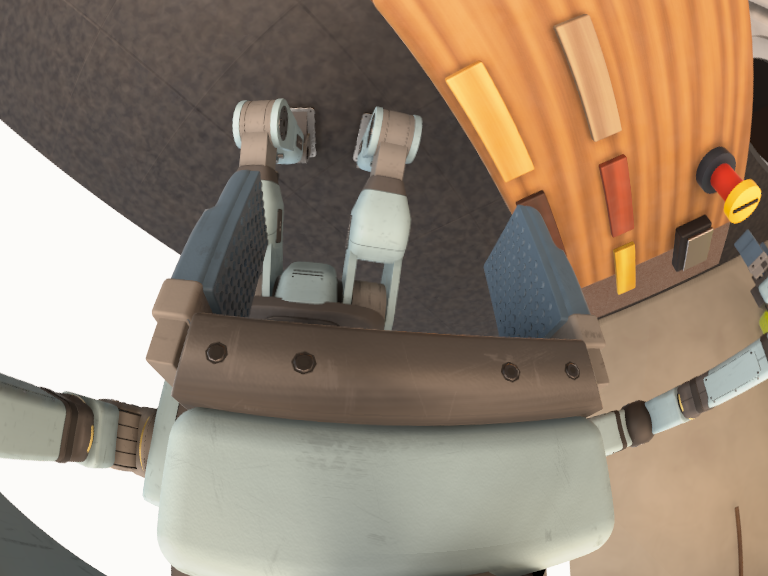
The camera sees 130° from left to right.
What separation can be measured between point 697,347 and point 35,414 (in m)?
3.241

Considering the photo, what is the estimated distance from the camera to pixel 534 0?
25.1 centimetres

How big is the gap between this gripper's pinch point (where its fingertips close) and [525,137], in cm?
37.7

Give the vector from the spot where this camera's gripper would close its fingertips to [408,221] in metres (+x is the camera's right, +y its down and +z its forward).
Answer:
(0.055, -0.128, 0.643)

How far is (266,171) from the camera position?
0.735 m

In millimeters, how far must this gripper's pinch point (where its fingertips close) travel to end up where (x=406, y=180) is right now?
1402

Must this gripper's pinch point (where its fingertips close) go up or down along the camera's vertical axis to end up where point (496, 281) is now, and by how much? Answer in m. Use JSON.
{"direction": "down", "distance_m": 0.023}

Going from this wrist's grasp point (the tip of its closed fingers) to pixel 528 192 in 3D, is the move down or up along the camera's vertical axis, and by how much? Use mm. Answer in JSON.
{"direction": "up", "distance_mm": 122}

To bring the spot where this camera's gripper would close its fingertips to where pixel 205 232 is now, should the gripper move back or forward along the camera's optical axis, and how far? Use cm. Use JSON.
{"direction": "back", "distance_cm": 4.3}

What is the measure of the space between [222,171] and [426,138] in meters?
0.918

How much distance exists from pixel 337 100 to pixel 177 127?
711 mm

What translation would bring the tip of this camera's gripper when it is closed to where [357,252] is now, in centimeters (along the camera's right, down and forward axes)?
(-6.2, -5.7, 65.0)

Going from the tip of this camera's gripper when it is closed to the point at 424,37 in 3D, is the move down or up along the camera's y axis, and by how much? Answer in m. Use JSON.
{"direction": "up", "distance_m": 0.251}

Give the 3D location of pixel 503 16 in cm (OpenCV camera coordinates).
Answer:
(13.2, -29.9, 27.3)

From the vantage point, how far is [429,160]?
1.366 m

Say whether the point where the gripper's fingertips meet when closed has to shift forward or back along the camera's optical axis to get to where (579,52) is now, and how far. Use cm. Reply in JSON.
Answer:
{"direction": "forward", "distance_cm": 15.5}

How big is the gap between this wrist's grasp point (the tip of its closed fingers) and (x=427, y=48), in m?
0.308

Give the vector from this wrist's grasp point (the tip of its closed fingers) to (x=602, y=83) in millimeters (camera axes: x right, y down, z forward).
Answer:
(274, -232, 181)

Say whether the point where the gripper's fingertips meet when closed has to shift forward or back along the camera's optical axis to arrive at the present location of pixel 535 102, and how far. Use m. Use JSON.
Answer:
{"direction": "forward", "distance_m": 0.229}

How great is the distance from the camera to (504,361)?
70 millimetres
